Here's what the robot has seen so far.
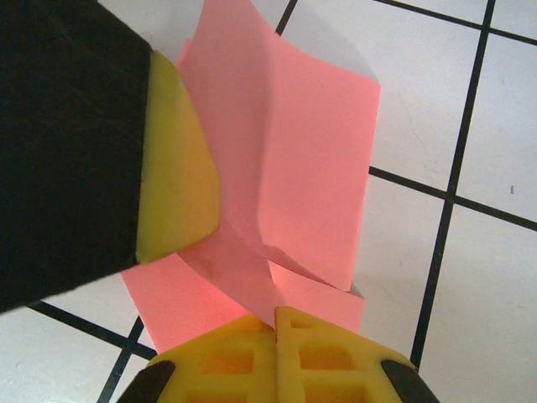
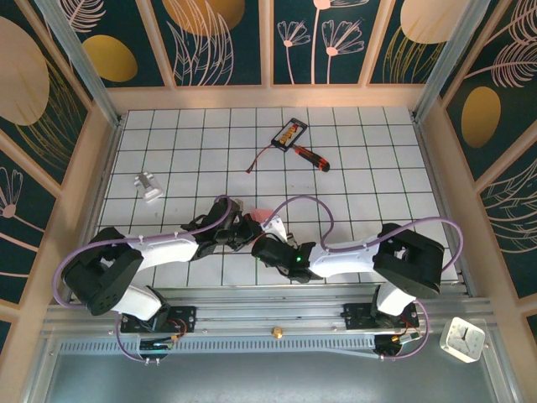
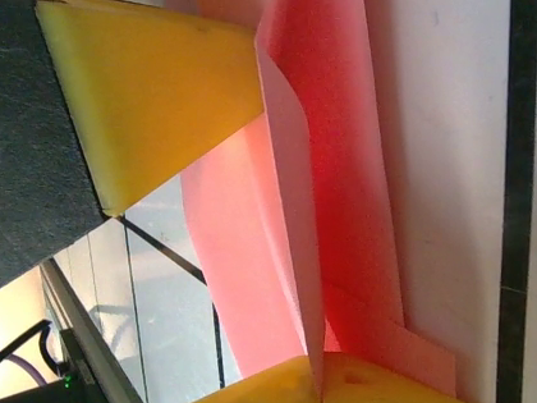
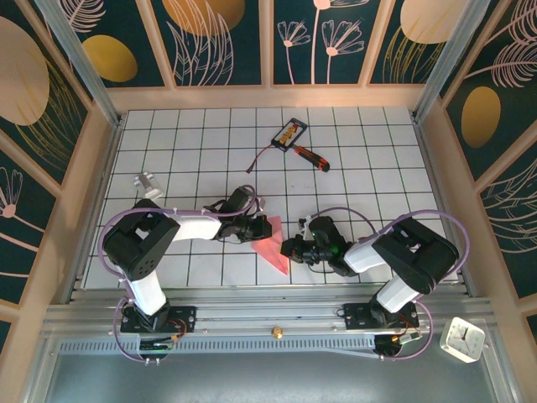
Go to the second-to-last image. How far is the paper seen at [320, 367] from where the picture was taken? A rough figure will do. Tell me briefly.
79 mm, roughly.

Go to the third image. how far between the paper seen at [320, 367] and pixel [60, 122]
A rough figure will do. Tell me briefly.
Roughly 55 mm.

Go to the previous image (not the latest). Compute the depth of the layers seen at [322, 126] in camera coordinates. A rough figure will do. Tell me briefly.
87 mm.

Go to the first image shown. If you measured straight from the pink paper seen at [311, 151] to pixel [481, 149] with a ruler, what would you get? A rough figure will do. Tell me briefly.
About 77 mm apart.

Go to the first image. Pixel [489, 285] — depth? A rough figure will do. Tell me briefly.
About 129 mm from the camera.

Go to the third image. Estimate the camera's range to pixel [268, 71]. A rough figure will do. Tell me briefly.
The depth is 83 mm.

